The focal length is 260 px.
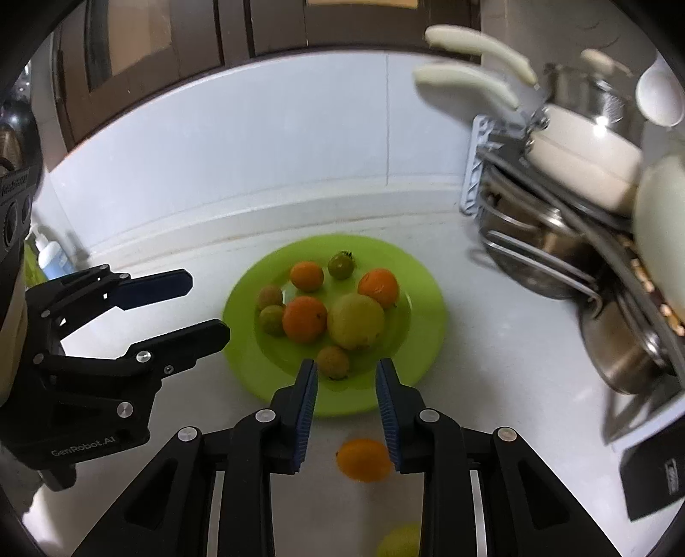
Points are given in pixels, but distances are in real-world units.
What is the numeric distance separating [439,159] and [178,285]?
1.226 ft

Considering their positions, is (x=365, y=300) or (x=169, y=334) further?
(x=365, y=300)

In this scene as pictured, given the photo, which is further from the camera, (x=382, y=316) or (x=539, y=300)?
(x=539, y=300)

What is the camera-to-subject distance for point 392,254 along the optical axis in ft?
0.986

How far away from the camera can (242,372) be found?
0.686 ft

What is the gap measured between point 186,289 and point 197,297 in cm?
17.0

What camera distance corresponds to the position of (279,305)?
0.259 m

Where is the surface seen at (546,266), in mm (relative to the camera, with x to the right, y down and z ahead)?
(200, -28, 206)

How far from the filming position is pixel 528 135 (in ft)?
0.703

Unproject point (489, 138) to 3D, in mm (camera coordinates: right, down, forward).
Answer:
(198, -216, 278)

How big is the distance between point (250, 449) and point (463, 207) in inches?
16.49

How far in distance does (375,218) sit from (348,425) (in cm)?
29.8

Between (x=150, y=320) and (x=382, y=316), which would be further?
(x=150, y=320)

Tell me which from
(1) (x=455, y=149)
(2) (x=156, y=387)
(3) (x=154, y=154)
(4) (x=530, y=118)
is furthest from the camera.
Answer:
(1) (x=455, y=149)

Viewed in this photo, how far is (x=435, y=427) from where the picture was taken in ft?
0.233

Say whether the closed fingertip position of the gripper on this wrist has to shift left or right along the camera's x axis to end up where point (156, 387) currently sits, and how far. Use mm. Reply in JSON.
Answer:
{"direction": "left", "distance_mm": 81}

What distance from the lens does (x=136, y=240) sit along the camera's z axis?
0.340 metres

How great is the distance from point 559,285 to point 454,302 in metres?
0.145

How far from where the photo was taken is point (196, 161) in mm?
289

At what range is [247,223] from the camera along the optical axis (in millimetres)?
363

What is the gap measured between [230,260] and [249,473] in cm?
33.5

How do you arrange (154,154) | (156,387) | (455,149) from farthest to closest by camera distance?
(455,149)
(154,154)
(156,387)

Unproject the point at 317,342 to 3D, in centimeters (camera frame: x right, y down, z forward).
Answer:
(-2.7, 4.4, 24.0)

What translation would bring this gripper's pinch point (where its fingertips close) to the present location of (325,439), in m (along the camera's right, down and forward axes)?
(-0.017, 0.078, 0.056)

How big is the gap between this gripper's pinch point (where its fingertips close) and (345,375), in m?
0.085

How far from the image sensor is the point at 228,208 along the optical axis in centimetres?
35.0

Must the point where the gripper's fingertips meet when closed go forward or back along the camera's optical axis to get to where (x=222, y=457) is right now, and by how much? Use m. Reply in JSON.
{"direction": "back", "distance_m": 0.066}
